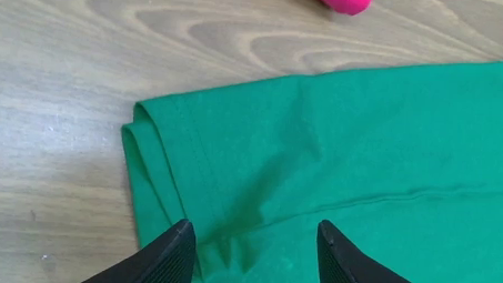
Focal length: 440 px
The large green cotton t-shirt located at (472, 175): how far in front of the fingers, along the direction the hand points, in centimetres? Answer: 11.8 cm
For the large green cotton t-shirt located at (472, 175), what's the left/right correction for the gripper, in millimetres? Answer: right by 151 mm
